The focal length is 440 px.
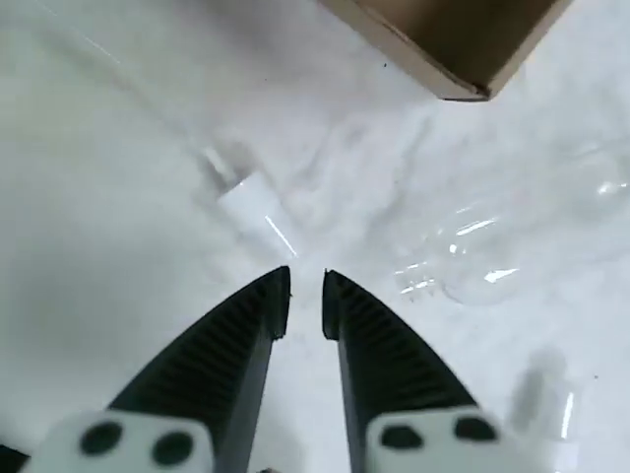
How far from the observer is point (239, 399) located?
0.09 meters

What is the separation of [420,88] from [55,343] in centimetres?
20.2

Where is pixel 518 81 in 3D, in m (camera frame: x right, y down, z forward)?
(0.077, -0.062, 0.176)

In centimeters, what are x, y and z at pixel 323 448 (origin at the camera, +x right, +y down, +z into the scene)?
(0.0, 10.7, 22.5)

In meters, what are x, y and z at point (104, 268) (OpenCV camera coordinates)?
(-0.099, 0.014, 0.201)

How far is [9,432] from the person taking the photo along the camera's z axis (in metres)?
0.23

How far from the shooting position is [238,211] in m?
0.19

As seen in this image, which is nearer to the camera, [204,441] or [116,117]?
[204,441]

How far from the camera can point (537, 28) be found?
11.6 centimetres

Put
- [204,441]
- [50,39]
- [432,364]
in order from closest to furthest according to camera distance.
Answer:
1. [204,441]
2. [432,364]
3. [50,39]

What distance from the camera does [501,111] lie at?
0.590 feet

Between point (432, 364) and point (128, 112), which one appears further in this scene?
point (128, 112)

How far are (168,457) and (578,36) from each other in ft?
0.64

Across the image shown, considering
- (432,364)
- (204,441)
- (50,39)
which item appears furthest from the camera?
(50,39)

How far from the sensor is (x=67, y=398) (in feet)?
0.72

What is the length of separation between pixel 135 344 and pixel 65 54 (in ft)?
0.42

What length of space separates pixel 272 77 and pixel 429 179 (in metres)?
0.08

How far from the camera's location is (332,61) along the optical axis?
0.574ft

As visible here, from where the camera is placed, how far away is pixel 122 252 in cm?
19.8

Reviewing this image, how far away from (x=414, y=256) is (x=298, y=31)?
104mm

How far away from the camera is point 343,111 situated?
0.591 ft

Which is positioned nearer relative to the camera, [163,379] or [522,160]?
[163,379]

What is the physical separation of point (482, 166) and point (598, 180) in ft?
0.16
